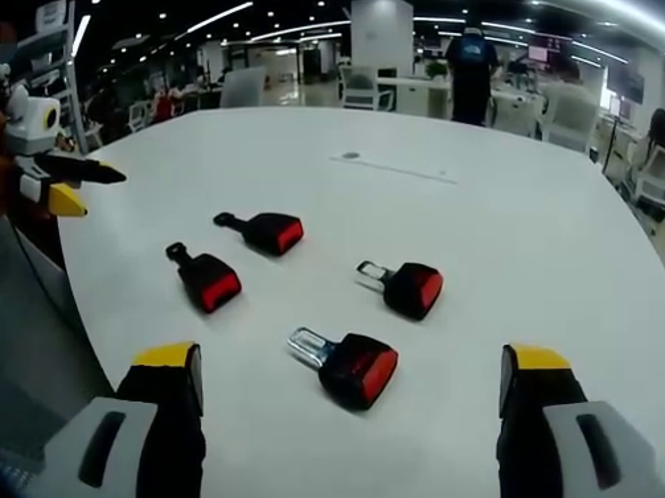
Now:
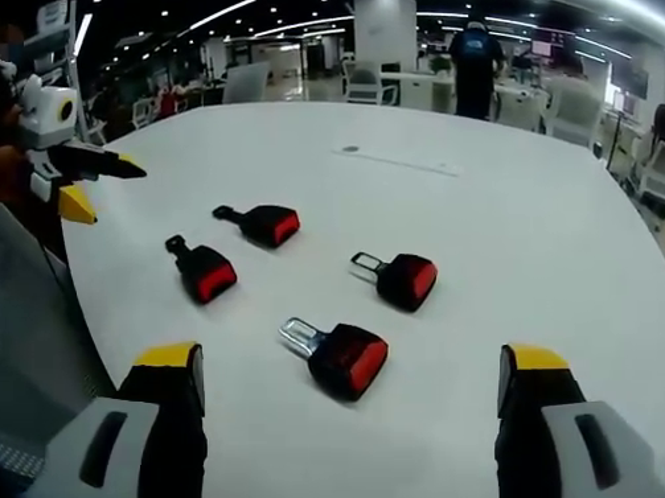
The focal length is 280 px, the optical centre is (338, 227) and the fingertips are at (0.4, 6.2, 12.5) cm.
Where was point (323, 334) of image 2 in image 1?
[332, 344]
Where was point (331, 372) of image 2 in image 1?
[343, 383]
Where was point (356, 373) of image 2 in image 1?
[367, 383]
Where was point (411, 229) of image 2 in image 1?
[413, 234]
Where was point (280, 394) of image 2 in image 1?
[289, 404]
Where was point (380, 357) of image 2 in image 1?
[390, 366]
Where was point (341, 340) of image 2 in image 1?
[351, 350]
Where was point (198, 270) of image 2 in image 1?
[202, 278]
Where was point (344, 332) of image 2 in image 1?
[354, 342]
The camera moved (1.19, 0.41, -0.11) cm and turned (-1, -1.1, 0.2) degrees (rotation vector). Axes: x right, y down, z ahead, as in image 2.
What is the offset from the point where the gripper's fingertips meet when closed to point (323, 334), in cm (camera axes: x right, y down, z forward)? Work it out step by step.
Same point in image 1: (332, 344)
Lens distortion: small
Corrected for the turn = (332, 344) rotated by (1, 1.1, -0.2) degrees = (338, 338)
Shift in x = 338 - 323 = 15 px
Pixels from centre = 338 - 338 = 0 px
Depth = (focal length * move right - pixels from centre * move ahead) / shift = (280 * 1.19 - 0 * (-0.11)) / 15 = (333.2 - 0) / 15 = 333.2 / 15 = 22.2 cm
Right of the camera: about -1.3 cm
Down from the camera: about 9.1 cm
From the fingertips = (right, down, depth) - fingertips = (-1.3, 9.1, 22.2) - (0.4, 6.2, 12.5) = (-1.7, 2.9, 9.7) cm
Would closing now pinch that exact spot? no
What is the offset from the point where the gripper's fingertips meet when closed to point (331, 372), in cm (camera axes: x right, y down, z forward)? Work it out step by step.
Same point in image 1: (343, 383)
Lens distortion: noticeable, but triangulation still works here
Corrected for the turn = (343, 383) rotated by (1, 1.1, -0.2) degrees = (349, 377)
Shift in x = 349 - 331 = 18 px
Pixels from centre = 349 - 338 = 11 px
Depth = (focal length * move right - pixels from centre * move ahead) / shift = (280 * 1.19 - 11 * (-0.11)) / 18 = (333.2 - (-1.21)) / 18 = 334.41 / 18 = 18.6 cm
Right of the camera: about -0.5 cm
Down from the camera: about 10.8 cm
From the fingertips = (right, down, depth) - fingertips = (-0.5, 10.8, 18.6) - (0.4, 6.2, 12.5) = (-0.9, 4.6, 6.1) cm
Would closing now pinch that exact spot? no
